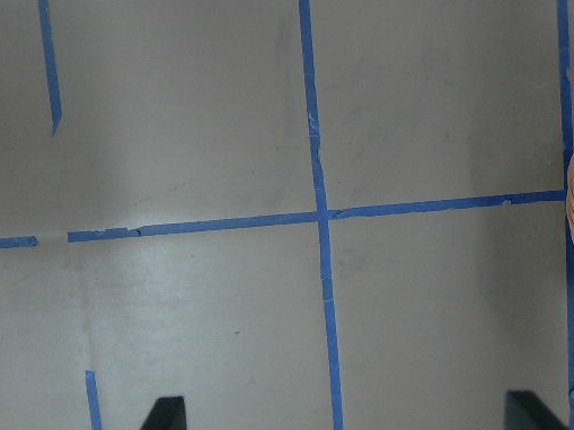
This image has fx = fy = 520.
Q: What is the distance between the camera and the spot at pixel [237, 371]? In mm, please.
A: 527 millimetres
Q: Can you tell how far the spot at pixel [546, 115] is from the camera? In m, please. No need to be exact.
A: 0.48 metres
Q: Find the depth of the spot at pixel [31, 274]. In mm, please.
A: 526 millimetres
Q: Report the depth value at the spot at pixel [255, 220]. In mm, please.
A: 509 millimetres
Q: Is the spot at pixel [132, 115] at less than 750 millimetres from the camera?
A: yes
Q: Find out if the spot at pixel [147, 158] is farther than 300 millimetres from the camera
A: yes
